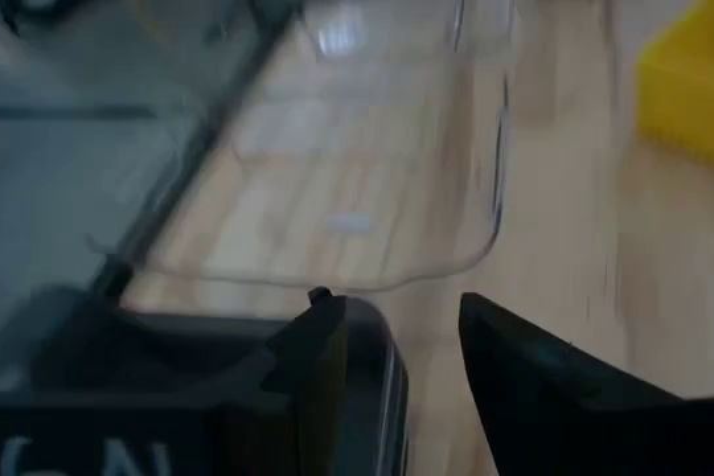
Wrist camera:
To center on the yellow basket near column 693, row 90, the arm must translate right.
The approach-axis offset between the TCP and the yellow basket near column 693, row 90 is 20.6 cm.
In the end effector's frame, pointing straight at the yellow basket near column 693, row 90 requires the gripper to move up.
